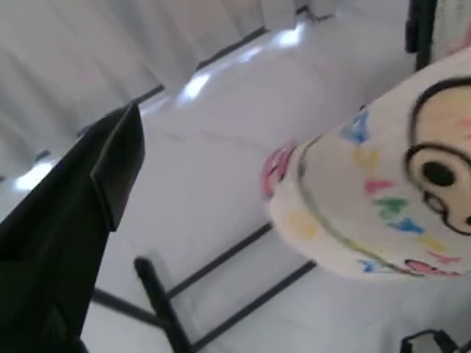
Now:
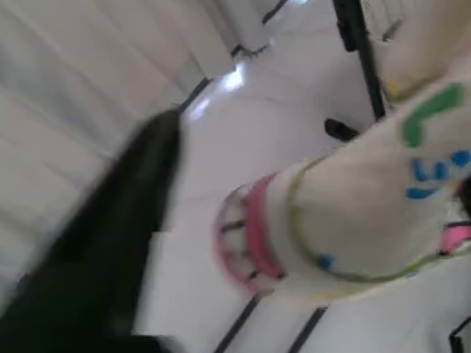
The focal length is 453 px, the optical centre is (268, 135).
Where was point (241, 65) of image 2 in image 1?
[301, 26]
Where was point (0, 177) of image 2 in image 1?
[50, 56]
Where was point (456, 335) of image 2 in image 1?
[409, 341]
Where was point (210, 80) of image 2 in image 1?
[267, 30]
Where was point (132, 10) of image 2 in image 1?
out of view
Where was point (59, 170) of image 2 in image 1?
[104, 68]
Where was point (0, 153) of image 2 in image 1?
[57, 35]
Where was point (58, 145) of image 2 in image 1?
[110, 45]
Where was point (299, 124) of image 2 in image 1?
[336, 101]
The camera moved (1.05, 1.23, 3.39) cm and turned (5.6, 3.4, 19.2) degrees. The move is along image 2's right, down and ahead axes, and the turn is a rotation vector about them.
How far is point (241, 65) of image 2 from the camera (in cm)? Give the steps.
Match in image 1: (301, 26)
Lens distortion: small
Without the rotation = (301, 26) rotated by (-5.6, -3.4, -19.2) degrees = (245, 71)
Shift in y = 71 − 65 = 6 px, too small to triangulate
Depth by eye ≈ 152.1 cm
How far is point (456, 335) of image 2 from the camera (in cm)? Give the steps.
Match in image 1: (409, 341)
Lens distortion: small
Without the rotation = (409, 341) rotated by (-5.6, -3.4, -19.2) degrees = (454, 335)
Shift in x = 454 − 456 = -2 px, too small to triangulate
Depth by eye ≈ 80.3 cm
